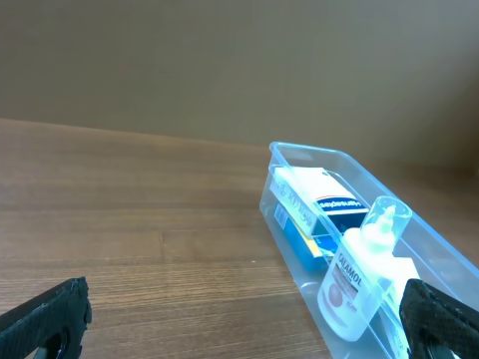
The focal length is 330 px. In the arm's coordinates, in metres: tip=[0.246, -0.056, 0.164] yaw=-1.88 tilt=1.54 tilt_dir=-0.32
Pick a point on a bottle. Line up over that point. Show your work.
Bottle: at (354, 284)
Going straight down, the gripper lands: below the picture
Gap right in the picture ≈ 0.121 m
Gap up in the picture ≈ 0.129 m
Picture right, in the arm's axes = (cos(yaw), sin(yaw)) = (cos(-1.88), sin(-1.88)) = (-0.304, -0.953)
Picture up, in the arm's axes = (-sin(yaw), cos(yaw)) = (0.953, -0.304)
Move = gap right × picture right + gap up × picture up = 0.121 × (-0.304, -0.953) + 0.129 × (0.953, -0.304) = (0.086, -0.155) m
New position = tip + move = (0.246, -0.056) + (0.086, -0.155) = (0.332, -0.211) m
Distance to move = √(0.086² + (-0.155)²) = 0.177 m
Lined up before the move (within 0.02 m)? 0.177 ≥ 0.02, so no
